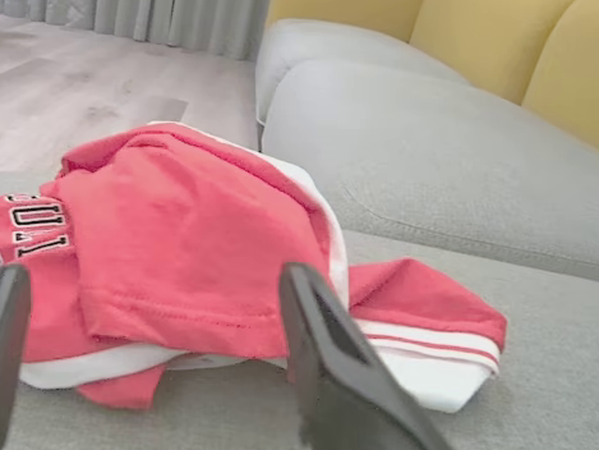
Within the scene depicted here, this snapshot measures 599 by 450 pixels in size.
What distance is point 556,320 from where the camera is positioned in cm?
43.2

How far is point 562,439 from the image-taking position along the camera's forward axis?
0.309 m

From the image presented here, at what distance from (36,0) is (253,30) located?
1.306 metres

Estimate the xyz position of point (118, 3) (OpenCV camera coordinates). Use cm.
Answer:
(-105.2, -131.2, 356.4)

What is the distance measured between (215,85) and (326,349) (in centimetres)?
287.3

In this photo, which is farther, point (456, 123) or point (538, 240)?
point (456, 123)

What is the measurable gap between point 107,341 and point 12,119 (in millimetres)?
1743

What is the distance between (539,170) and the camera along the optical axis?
90.7 cm

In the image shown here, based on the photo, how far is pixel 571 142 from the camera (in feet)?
4.091

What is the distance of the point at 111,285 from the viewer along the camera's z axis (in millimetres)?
234

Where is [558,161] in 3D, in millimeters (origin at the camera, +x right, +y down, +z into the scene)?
(364, -90, 999)

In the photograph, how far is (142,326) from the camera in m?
0.233

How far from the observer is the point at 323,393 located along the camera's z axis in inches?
3.60

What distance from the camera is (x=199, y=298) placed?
0.248 meters

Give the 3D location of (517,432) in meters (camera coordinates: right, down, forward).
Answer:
(0.096, 0.094, 0.305)

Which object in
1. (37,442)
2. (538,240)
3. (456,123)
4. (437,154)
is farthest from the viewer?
(456,123)

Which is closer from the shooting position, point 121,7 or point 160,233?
point 160,233

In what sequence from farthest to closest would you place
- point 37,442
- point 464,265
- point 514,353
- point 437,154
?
point 437,154 > point 464,265 > point 514,353 > point 37,442

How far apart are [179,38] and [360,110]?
288.7 cm

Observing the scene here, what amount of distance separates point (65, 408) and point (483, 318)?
0.205m

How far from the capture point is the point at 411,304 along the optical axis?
1.110 feet

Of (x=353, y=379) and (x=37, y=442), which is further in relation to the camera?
(x=37, y=442)

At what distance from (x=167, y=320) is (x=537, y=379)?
0.685 ft
